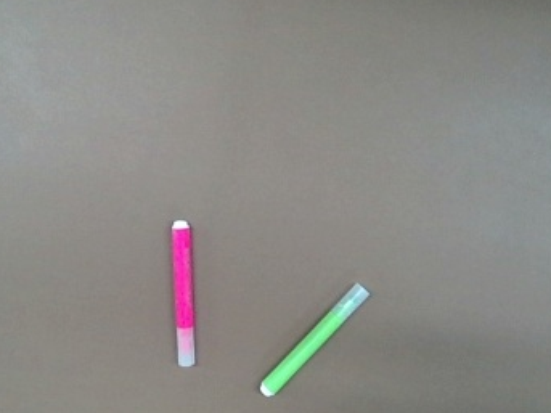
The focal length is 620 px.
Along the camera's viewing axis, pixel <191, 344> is 22 inches out.
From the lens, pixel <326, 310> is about 23 inches away.
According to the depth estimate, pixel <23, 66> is 21 inches from the camera.
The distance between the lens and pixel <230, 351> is 23 inches.
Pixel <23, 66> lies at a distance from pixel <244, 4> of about 8 inches.
